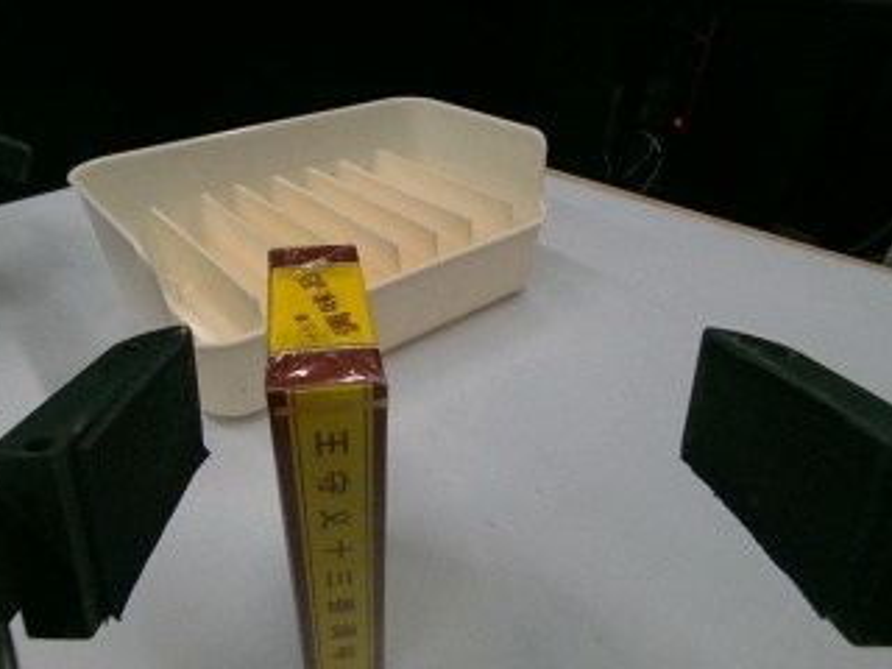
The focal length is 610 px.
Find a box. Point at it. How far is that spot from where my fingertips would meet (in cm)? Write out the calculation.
Where the fingertips would meet: pixel (437, 369), depth ≈ 11.2 cm
Box: pixel (327, 377), depth ≈ 11.7 cm
Ahead = object depth - fingertip depth = 11.7 - 11.2 = 0.5 cm
Right of the fingertips ≈ -2.1 cm
Down from the fingertips ≈ 0.2 cm
Distance = √(ahead² + right² + down²) = √(0.5² + (-2.1)² + 0.2²) = 2.2 cm
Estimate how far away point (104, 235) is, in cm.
28.4
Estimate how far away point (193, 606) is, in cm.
21.0
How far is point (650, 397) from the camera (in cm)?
29.5
